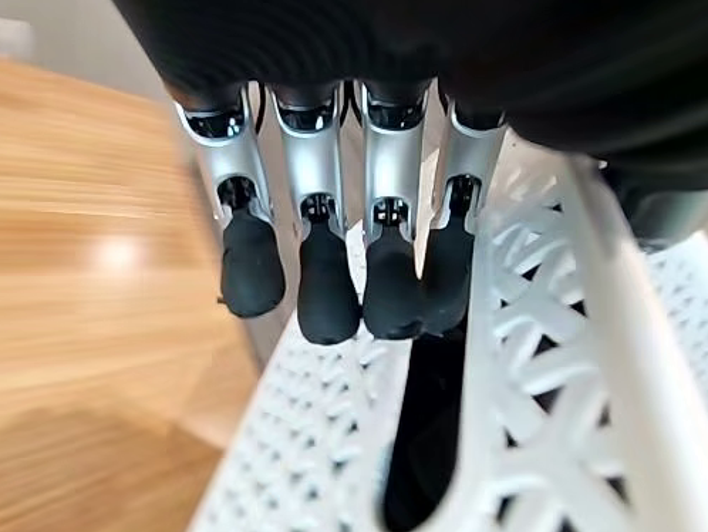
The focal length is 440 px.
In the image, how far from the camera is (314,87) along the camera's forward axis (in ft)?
0.26

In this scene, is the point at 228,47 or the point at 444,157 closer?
the point at 228,47

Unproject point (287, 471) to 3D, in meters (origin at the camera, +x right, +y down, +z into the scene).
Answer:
(-0.017, 0.053, 0.113)

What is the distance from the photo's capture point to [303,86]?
0.08m

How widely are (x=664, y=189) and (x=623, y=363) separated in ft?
0.09

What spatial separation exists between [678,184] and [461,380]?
6.3 centimetres

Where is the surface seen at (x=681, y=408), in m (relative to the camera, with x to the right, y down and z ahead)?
(0.046, 0.020, 0.061)

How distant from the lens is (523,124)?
0.214 ft

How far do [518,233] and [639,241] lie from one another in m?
0.03

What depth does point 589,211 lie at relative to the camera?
0.08m

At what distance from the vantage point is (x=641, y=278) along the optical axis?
0.07m

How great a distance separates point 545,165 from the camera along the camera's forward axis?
0.10m

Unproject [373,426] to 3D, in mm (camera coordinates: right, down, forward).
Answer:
(5, 40, 109)

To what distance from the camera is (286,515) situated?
104 millimetres

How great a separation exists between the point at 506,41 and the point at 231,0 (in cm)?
3.7

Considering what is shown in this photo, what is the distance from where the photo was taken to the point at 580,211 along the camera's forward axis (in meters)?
0.08

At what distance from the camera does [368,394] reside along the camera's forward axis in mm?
117

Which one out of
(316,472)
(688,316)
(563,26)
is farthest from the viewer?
(688,316)

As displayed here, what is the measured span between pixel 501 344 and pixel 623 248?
0.093ft

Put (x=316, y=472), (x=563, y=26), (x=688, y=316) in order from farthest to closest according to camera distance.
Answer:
(x=688, y=316)
(x=316, y=472)
(x=563, y=26)

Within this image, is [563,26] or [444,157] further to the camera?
[444,157]
